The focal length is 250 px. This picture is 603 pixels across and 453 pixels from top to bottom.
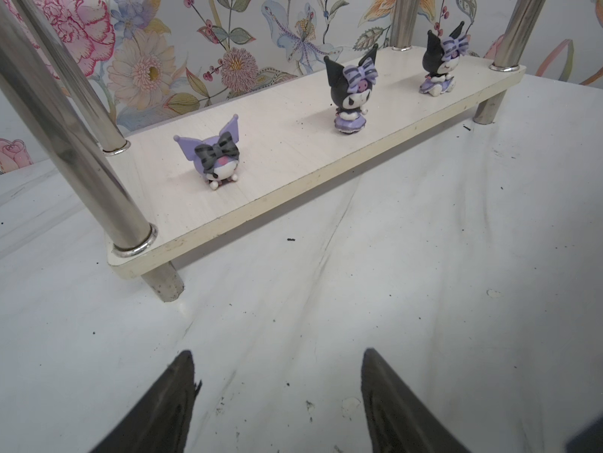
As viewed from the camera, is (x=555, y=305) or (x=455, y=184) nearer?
(x=555, y=305)

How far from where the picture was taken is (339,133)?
0.855ft

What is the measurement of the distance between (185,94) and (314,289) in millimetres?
501

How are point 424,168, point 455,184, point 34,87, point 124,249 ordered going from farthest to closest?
point 424,168
point 455,184
point 124,249
point 34,87

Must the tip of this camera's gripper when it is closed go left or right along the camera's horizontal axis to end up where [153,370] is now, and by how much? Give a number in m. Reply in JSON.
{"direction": "left", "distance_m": 0.099}

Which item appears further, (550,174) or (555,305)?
(550,174)

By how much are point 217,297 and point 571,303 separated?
0.268 m

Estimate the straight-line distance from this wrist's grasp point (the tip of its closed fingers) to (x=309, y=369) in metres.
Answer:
0.095

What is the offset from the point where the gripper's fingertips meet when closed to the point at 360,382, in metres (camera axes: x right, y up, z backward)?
(0.047, -0.046, -0.078)

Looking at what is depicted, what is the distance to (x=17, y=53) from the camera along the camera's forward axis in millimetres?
93

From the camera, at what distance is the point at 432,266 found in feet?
0.753

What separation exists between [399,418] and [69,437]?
0.208 metres

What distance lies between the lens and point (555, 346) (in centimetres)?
18.6

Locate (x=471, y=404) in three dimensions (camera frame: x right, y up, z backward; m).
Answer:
(0.101, -0.100, -0.165)

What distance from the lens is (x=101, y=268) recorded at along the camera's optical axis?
239 mm

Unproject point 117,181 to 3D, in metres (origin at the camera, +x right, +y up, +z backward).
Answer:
(-0.113, 0.026, -0.145)

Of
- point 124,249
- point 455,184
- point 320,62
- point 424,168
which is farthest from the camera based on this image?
point 320,62

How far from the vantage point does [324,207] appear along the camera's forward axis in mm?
285

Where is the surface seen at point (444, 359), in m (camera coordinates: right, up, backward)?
(0.094, -0.083, -0.181)

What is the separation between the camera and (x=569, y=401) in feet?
0.543

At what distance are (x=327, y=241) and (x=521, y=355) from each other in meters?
0.152

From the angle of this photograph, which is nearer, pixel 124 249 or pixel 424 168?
pixel 124 249

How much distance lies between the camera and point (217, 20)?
1.597 feet

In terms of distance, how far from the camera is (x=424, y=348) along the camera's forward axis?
18.6cm

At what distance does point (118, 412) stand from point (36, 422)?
5.6cm

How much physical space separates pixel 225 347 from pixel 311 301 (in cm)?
7.4

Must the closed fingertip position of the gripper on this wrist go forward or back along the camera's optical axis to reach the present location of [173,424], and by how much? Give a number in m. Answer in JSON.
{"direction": "back", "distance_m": 0.020}
